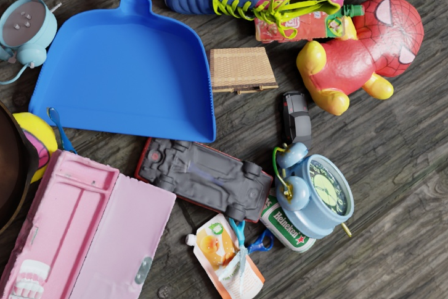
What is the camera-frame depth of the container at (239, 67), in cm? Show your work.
Opposite edges: (210, 70), (272, 70)
True span across the view: about 9.0 cm
Apparent span = 272 - 210 = 62 px
Focal length: about 570 px
Distance from the camera = focal length * true span / apparent span = 570 * 9.0 / 62 = 82.7 cm
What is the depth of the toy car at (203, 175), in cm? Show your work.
Opposite edges: (142, 152), (266, 200)
True span across the view: about 18.5 cm
Apparent span = sqrt((266 - 142)^2 + (200 - 152)^2) = 133 px
Distance from the camera = focal length * true span / apparent span = 570 * 18.5 / 133 = 79.3 cm
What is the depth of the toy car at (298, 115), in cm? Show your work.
Opposite edges: (293, 90), (298, 142)
True span across the view: about 7.8 cm
Apparent span = sqrt((298 - 293)^2 + (142 - 90)^2) = 52 px
Distance from the camera = focal length * true span / apparent span = 570 * 7.8 / 52 = 85.5 cm
